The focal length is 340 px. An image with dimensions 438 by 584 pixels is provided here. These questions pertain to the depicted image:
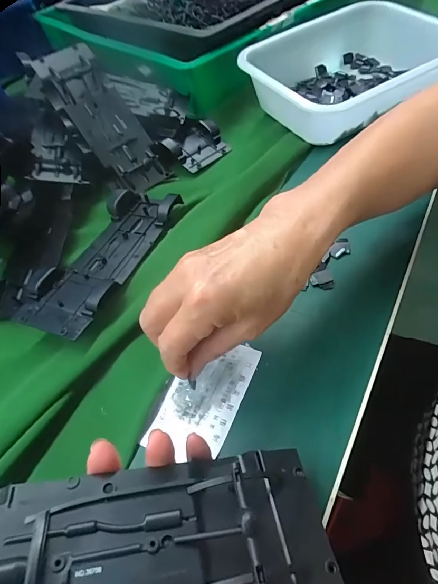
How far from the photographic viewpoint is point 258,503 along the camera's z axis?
7.22 inches

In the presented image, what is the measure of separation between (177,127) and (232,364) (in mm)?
328

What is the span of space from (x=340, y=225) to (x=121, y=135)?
0.32 m

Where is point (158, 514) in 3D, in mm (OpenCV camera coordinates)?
(-29, 107, 164)

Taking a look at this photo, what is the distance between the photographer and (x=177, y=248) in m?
0.34

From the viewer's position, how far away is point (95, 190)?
1.367ft

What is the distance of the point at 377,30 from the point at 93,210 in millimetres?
502

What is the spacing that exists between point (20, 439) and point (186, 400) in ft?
0.40

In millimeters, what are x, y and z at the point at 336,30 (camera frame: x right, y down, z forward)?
(171, -378, 495)

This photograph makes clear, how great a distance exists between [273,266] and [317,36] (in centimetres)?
47.1

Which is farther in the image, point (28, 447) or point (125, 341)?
point (125, 341)

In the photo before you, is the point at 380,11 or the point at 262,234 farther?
the point at 380,11

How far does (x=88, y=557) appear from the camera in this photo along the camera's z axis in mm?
148

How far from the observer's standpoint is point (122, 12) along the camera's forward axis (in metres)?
0.68

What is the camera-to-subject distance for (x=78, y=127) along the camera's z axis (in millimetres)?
405

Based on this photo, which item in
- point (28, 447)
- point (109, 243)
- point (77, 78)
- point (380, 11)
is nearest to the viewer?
point (28, 447)

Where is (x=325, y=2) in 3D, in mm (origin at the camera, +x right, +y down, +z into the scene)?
(161, -437, 516)

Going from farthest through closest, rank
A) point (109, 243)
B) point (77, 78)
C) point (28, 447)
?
point (77, 78) → point (109, 243) → point (28, 447)

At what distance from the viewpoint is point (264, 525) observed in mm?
178

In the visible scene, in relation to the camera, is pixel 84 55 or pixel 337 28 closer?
pixel 84 55

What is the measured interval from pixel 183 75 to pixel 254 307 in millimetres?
400

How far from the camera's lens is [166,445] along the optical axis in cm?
17.6

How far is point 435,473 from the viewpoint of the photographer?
294 mm
